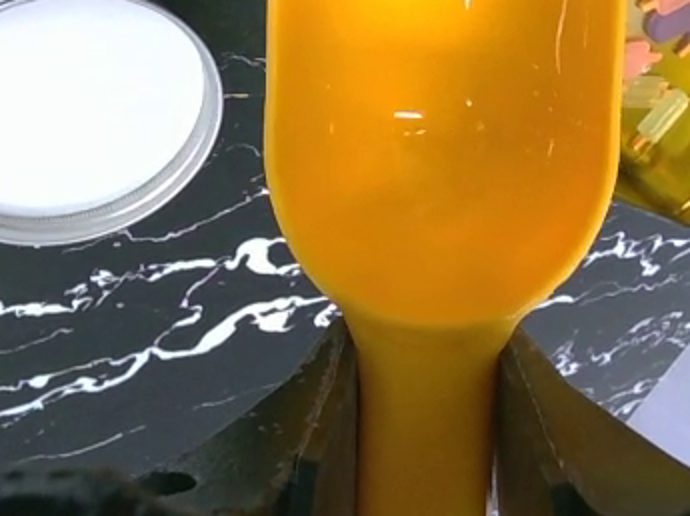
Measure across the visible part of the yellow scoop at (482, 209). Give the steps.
True size ≈ 5.0 cm
Endpoints: (275, 206), (605, 211)
Size in pixels = √((605 - 275)² + (211 - 206)²) = 330 px
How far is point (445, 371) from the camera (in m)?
0.117
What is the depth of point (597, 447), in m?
0.088
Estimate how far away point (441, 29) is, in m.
0.102
